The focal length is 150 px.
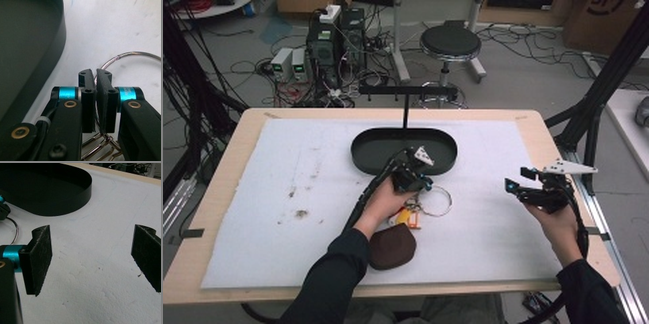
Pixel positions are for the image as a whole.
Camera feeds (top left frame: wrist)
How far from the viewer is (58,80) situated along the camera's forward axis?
0.129 metres

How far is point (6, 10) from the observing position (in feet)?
0.524

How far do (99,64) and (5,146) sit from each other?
0.103 meters

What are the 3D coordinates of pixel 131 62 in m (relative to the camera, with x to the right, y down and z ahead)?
(0.048, -0.017, 0.135)

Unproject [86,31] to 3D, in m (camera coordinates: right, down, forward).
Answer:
(0.007, -0.050, 0.149)

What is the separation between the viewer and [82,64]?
0.442ft

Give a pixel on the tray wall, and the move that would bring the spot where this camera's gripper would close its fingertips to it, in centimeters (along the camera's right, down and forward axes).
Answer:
(50, 67), offset (-3.6, -1.8, 0.8)

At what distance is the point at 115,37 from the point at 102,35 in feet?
0.042

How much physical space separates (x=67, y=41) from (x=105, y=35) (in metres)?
0.039

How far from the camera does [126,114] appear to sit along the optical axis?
6.5 centimetres

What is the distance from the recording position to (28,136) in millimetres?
52

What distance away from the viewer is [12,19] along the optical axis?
6.10 inches

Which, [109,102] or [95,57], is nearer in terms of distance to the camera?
[109,102]

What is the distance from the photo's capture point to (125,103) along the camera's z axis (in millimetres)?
69

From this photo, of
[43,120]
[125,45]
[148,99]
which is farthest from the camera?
[125,45]

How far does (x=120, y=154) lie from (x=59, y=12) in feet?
0.466

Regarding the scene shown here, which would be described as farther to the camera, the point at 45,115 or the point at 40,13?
the point at 40,13

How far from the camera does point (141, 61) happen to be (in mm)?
136
